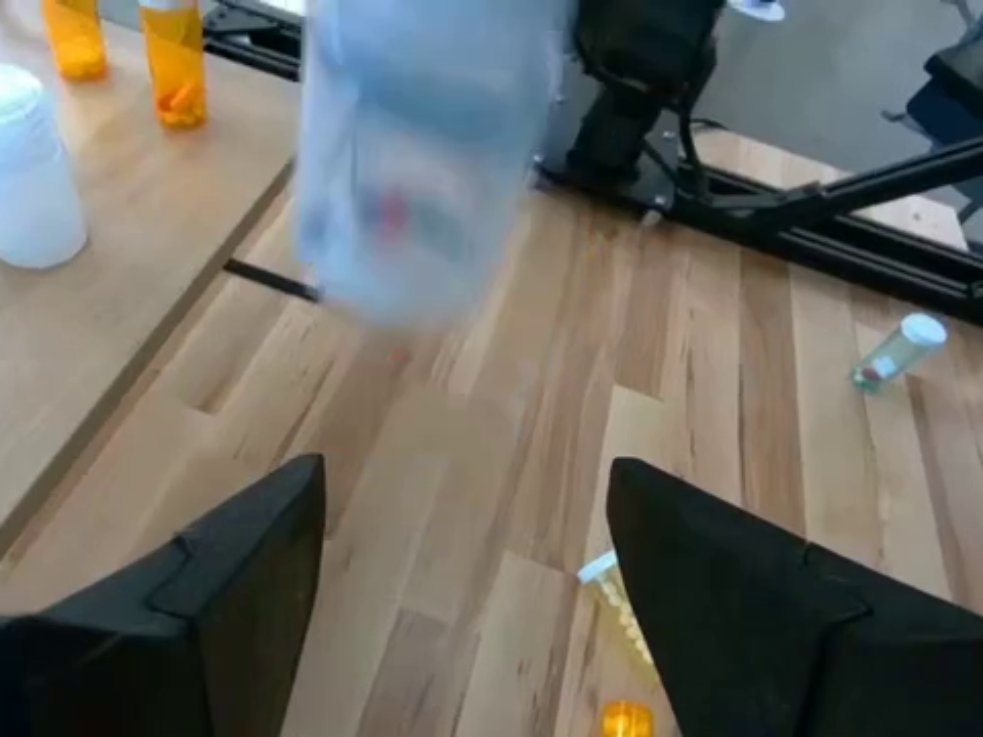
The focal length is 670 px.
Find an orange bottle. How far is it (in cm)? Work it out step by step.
Pixel: (76, 62)
Edge pixels: (51, 43), (101, 33)
Size in pixels = sqrt((101 - 51)**2 + (43 - 33)**2) = 51 px
Physical size ~ 2.3 cm
Distance from the camera = focal length * physical size / size in pixels = 670 * 2.3 / 51 = 30.2 cm
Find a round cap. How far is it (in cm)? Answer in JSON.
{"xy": [922, 328], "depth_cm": 44.3}
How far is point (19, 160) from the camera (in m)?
0.209
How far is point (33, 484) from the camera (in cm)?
19.2
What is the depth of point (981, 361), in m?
0.529
